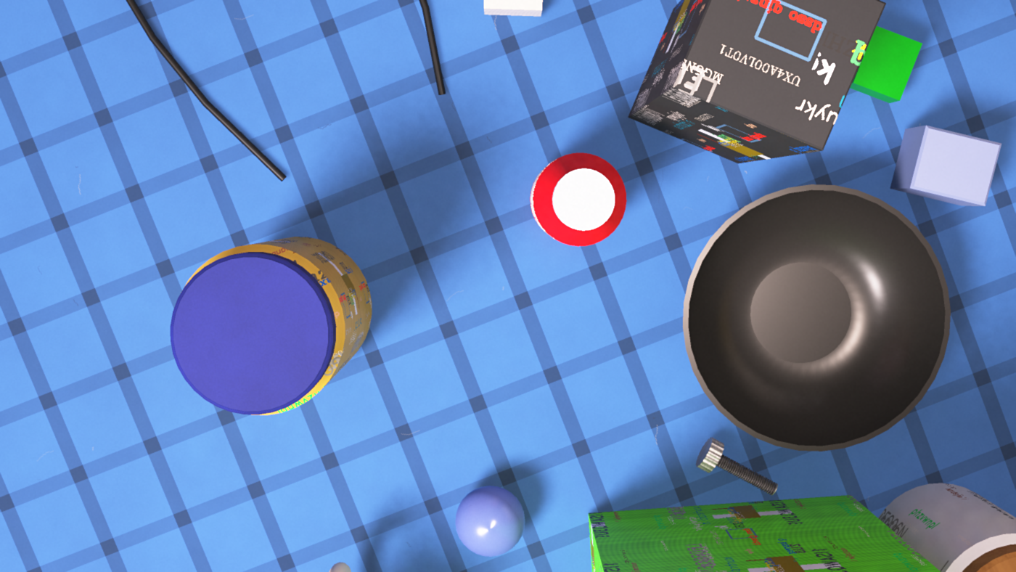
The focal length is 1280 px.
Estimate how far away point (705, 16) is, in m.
0.54
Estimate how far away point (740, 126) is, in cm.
57.2
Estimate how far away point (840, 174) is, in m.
0.74
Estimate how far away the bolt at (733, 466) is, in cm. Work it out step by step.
Real size: about 5.0 cm
Opposite edges: (701, 450), (776, 488)
Size in the image = sqrt((776 - 701)^2 + (488 - 450)^2) = 84 px
Depth = focal length * real size / size in the image = 1280 * 5.0 / 84 = 76.2 cm
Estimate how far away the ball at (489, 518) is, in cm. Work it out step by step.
Real size: about 3.9 cm
Opposite edges: (489, 485), (489, 556)
Size in the image = 556 - 485 = 71 px
Depth = focal length * real size / size in the image = 1280 * 3.9 / 71 = 70.3 cm
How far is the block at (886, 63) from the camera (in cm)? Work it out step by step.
Real size: about 3.7 cm
Opposite edges: (873, 96), (898, 34)
Size in the image = sqrt((898 - 873)^2 + (96 - 34)^2) = 67 px
Depth = focal length * real size / size in the image = 1280 * 3.7 / 67 = 70.7 cm
